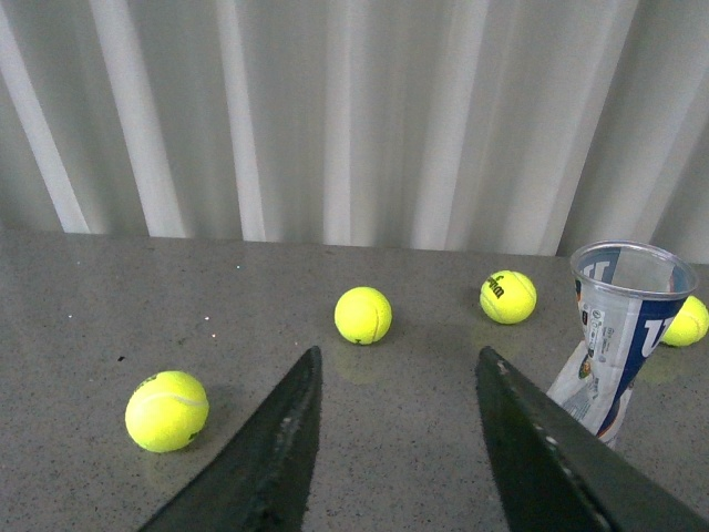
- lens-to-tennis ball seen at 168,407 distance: 37 centimetres
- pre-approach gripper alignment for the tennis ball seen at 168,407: 16 centimetres left, 21 centimetres down
